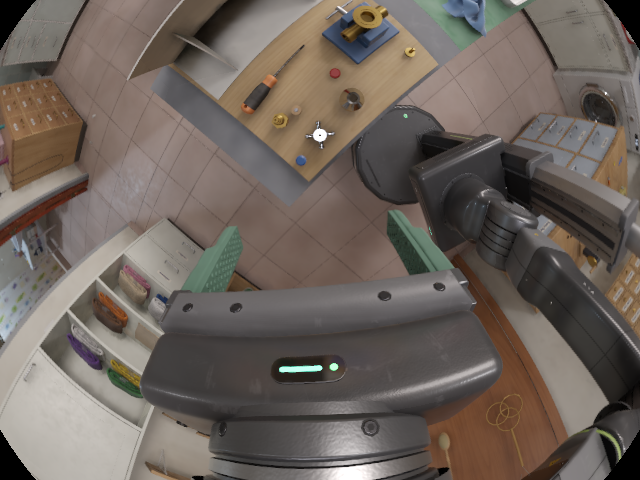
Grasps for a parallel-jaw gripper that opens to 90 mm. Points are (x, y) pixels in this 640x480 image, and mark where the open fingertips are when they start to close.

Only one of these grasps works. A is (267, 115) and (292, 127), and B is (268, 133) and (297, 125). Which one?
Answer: A

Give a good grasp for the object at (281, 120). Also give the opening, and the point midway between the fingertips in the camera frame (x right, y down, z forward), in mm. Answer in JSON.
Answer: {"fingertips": [[276, 109], [283, 131]], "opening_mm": 50, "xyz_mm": [-83, -251, 419]}

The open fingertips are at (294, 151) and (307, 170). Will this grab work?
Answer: Yes

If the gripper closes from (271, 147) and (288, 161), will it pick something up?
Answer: No

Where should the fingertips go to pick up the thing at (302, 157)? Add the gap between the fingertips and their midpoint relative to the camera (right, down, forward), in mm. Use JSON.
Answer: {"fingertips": [[292, 153], [309, 167]], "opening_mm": 52, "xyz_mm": [-44, -182, 492]}

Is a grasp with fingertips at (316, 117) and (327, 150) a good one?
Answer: Yes

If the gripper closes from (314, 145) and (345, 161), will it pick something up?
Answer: No

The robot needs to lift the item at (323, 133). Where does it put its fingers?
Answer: [[307, 128], [335, 141]]

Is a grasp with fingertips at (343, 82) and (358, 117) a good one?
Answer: Yes

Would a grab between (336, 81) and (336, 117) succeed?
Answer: No

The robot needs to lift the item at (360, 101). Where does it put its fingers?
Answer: [[339, 88], [363, 111]]

